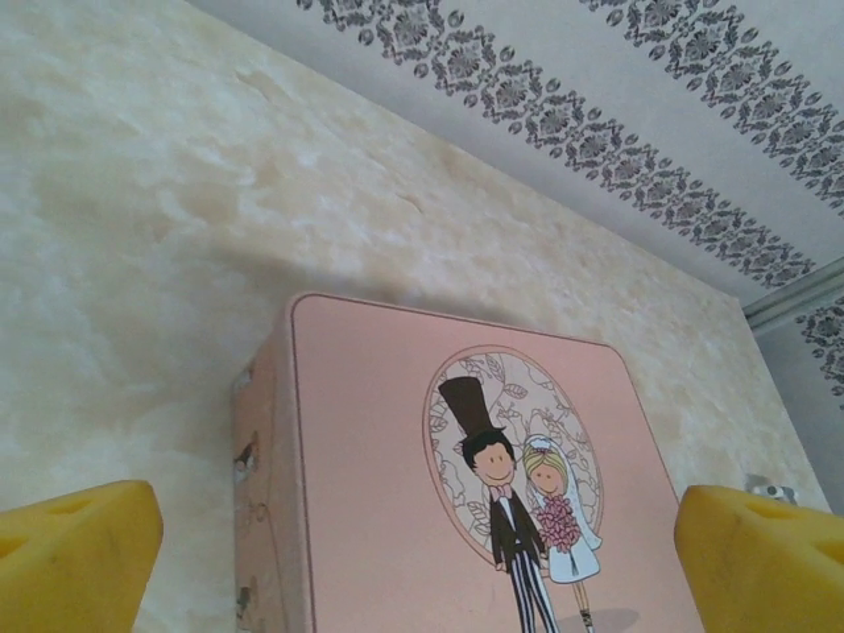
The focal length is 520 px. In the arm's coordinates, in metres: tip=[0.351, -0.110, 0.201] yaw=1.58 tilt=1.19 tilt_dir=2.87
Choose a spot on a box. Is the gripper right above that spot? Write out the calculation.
Box: pixel (391, 514)
Going straight down, the gripper lands at: (166, 619)
Gap right in the image ≈ 0.055 m
Gap up in the image ≈ 0.032 m
Image right, in the arm's axes = (cos(yaw), sin(yaw)) = (cos(1.58), sin(1.58)) = (-0.009, 1.000)
Image up, in the arm's axes = (-sin(yaw), cos(yaw)) = (-1.000, -0.009)
Move = gap right * image right + gap up * image up = 0.055 * (-0.009, 1.000) + 0.032 * (-1.000, -0.009) = (-0.032, 0.055) m
Goal = tip + move = (0.351, -0.110) + (-0.032, 0.055) = (0.319, -0.055) m
Length of the move = sqrt((-0.032)^2 + 0.055^2) = 0.064 m
Lined up (within 0.02 m)? 0.064 >= 0.02, so no
